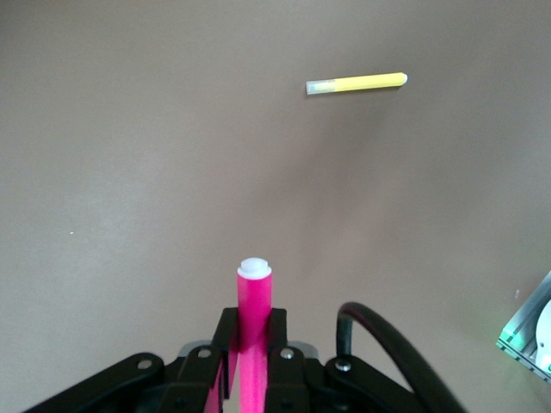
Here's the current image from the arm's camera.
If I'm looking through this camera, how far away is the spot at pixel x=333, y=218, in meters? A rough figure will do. 0.46 m or so.
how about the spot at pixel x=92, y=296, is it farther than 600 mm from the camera No.
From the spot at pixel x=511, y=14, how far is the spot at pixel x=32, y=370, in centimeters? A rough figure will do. Approximately 79 cm.
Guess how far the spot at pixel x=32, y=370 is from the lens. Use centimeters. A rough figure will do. Close to 43 cm.
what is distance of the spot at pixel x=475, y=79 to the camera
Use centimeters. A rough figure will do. The camera is 45 cm from the spot at pixel x=475, y=79.
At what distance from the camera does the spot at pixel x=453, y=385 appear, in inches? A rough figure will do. That's 21 in.
